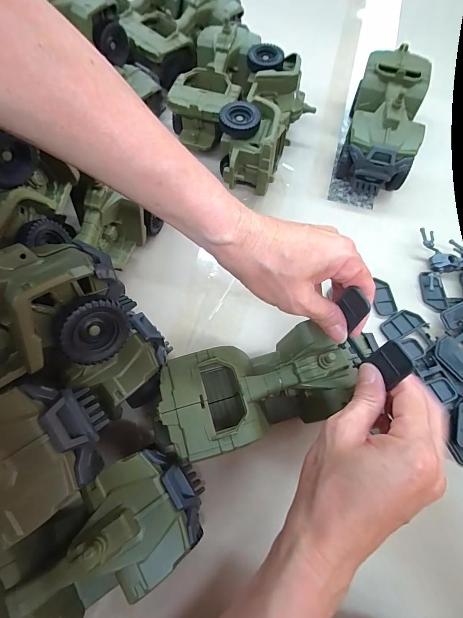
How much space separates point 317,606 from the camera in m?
0.166

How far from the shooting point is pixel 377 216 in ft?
1.321

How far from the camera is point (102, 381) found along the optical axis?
251mm

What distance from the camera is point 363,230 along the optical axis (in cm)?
39.0

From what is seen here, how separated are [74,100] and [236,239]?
0.336ft

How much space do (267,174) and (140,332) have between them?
0.742 feet

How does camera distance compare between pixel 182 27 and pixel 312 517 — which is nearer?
pixel 312 517

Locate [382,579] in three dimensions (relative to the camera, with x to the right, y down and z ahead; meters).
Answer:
(0.122, 0.218, 0.262)

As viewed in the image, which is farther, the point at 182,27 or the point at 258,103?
the point at 182,27

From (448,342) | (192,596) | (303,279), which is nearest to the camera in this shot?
(303,279)

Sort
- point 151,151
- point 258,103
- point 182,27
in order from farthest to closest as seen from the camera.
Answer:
point 182,27
point 258,103
point 151,151

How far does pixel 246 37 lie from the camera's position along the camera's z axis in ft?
1.422

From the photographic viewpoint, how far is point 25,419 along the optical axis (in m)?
0.187

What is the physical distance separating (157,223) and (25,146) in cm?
15.7

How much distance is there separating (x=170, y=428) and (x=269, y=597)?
11.4 centimetres

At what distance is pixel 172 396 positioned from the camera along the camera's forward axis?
0.248 meters

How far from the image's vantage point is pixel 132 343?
0.266 meters

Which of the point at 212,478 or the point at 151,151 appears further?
the point at 212,478

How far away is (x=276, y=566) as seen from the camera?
0.173 m

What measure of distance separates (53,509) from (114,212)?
25.2cm

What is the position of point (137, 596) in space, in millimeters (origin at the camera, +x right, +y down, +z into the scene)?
(-58, 178, 202)

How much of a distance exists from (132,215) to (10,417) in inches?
8.49

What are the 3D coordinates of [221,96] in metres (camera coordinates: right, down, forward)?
(-0.011, -0.251, 0.384)
